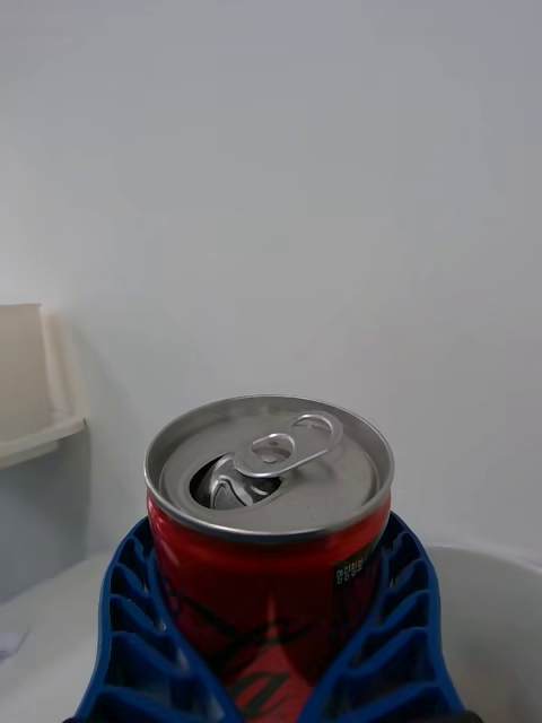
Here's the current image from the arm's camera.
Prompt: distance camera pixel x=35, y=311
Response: Approximately 81.9cm.

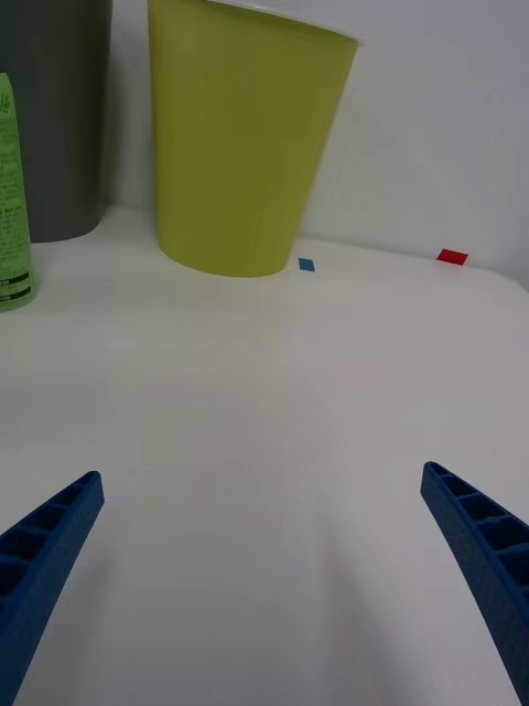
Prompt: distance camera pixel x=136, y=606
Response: Approximately 18.0cm.

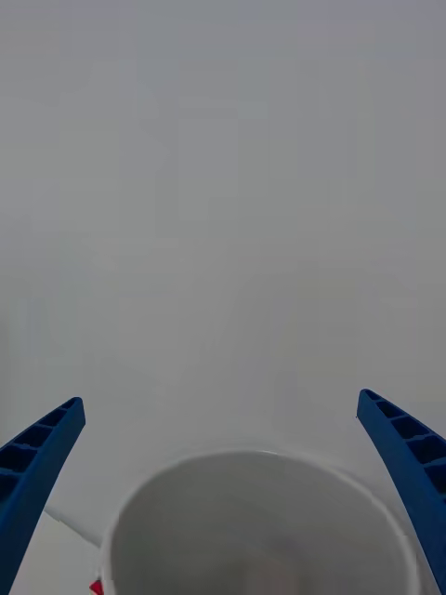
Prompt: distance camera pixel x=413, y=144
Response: Approximately 26.3cm.

